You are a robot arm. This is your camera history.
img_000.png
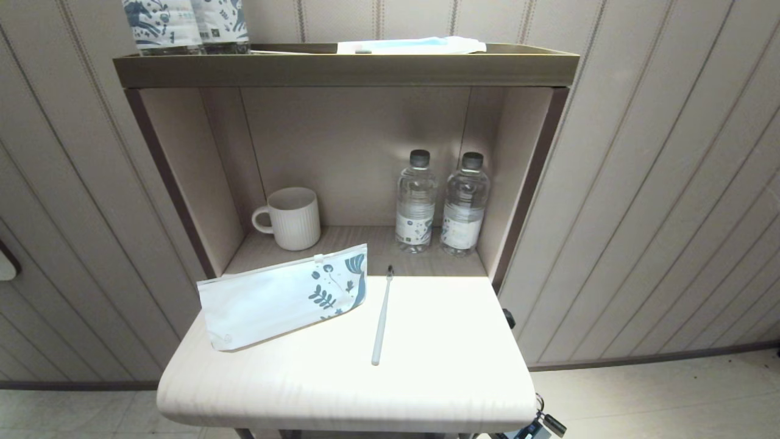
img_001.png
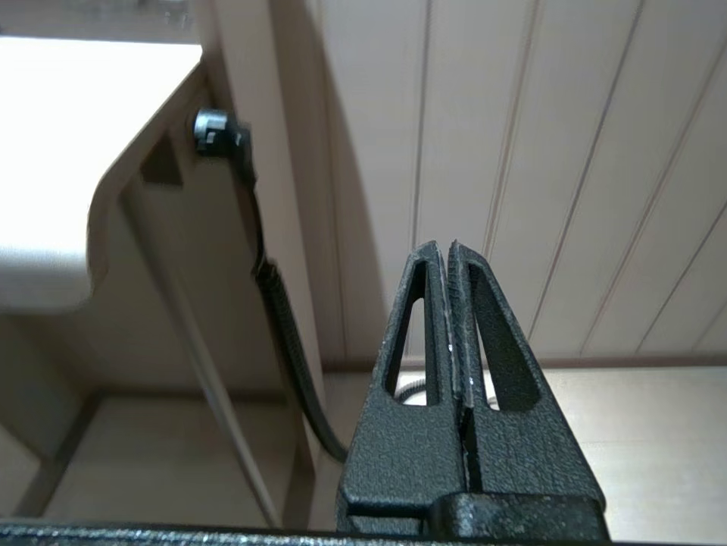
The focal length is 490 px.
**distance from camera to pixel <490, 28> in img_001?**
0.517 m

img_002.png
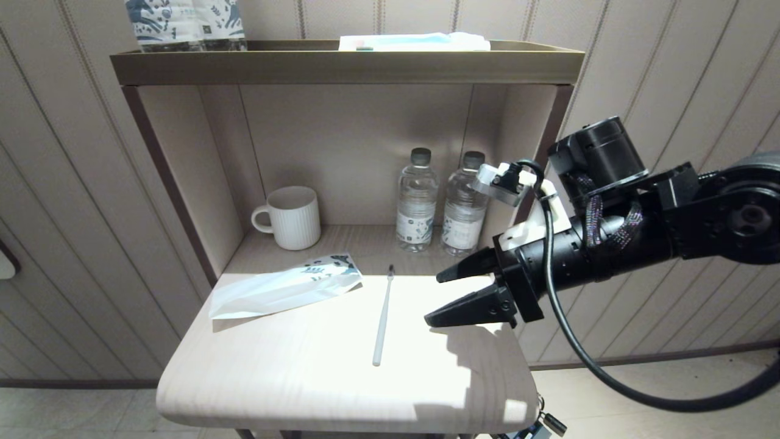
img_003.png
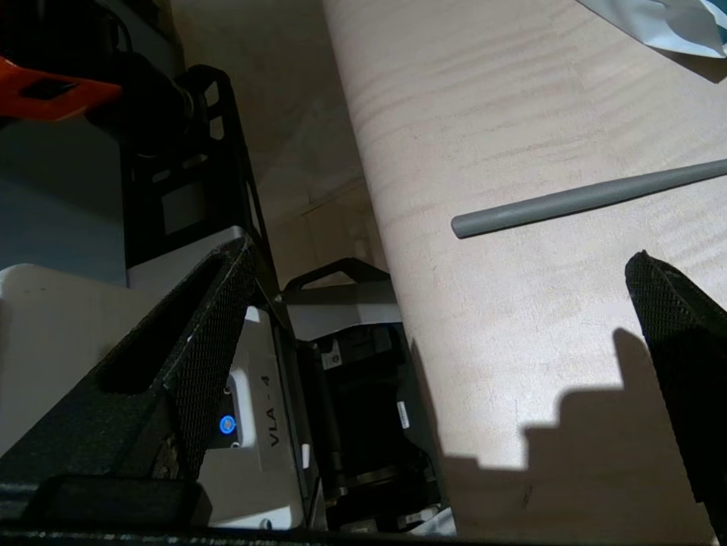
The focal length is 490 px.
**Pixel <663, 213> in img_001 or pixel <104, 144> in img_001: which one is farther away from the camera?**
Pixel <663, 213> in img_001

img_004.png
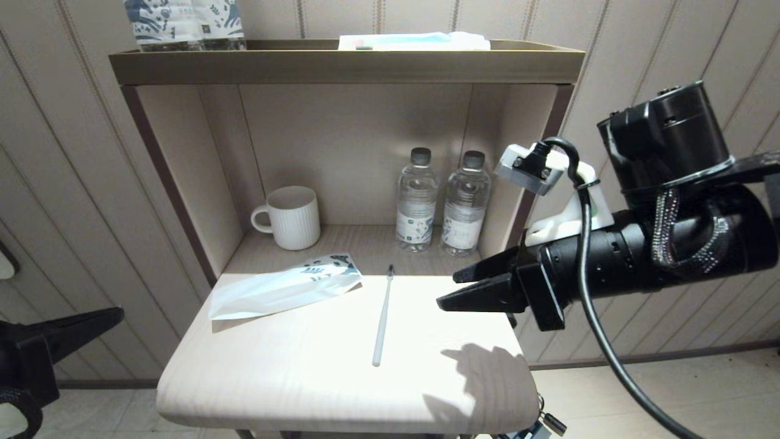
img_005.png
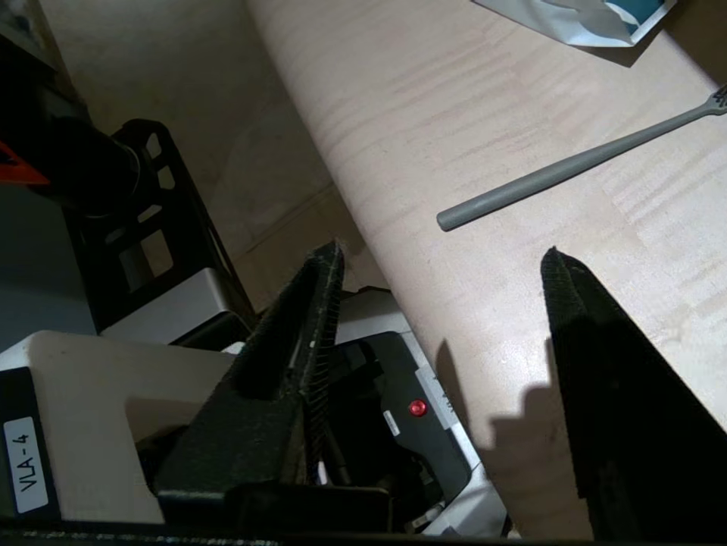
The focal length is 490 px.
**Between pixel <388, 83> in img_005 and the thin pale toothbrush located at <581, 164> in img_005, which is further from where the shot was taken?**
Pixel <388, 83> in img_005

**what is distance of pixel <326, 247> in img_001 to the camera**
0.742 m

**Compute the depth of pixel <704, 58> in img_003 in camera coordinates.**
0.216 m

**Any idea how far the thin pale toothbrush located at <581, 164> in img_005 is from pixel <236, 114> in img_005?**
1.282 m

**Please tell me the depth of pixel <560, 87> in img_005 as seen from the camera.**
0.273 m

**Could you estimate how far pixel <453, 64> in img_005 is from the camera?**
0.304 m

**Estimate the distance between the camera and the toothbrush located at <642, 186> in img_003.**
0.209 m

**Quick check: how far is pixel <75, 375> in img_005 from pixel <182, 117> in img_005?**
1.351 m

